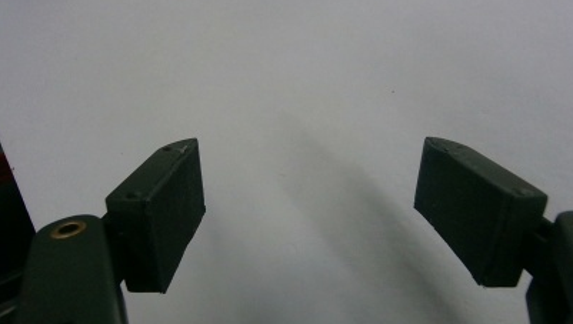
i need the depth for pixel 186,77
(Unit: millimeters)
182
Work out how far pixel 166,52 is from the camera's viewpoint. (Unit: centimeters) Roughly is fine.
19
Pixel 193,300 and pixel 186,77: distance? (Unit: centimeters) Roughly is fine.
12
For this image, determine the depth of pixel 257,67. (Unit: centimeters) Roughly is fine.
17
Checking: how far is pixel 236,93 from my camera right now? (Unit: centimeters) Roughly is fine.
17
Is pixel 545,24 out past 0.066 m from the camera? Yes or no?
Yes.
